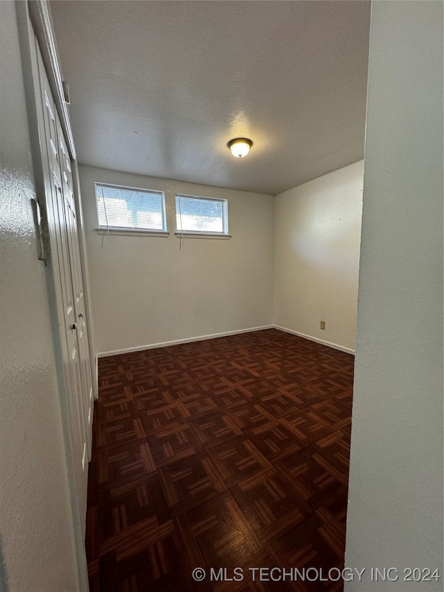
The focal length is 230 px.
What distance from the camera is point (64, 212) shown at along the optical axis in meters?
1.16

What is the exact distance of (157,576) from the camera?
92cm

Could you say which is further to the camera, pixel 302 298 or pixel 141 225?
pixel 302 298

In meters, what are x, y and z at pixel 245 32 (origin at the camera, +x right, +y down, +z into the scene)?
(0.12, -1.42, 1.25)

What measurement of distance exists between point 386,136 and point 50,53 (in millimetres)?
1219

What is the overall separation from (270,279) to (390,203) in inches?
151

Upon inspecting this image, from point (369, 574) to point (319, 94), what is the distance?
2526 mm

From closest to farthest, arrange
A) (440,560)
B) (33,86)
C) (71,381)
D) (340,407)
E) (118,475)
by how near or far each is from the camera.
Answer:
(440,560) → (33,86) → (71,381) → (118,475) → (340,407)

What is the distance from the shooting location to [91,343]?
2.09 meters

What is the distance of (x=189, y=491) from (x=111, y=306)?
2449 millimetres

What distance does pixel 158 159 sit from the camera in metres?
2.67

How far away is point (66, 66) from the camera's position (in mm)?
1423

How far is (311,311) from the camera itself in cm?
370

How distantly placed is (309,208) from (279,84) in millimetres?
2184

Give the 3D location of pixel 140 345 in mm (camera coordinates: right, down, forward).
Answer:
(-1172, 718, 3357)

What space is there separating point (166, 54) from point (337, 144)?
1.88 metres

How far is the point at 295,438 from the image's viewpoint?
1.64 metres

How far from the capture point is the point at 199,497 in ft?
4.04

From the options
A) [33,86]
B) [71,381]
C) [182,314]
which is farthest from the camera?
[182,314]

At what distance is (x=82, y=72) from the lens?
147 cm

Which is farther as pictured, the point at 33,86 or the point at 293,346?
the point at 293,346

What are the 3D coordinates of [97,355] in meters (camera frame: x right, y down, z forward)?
(-1.61, 0.77, 3.01)
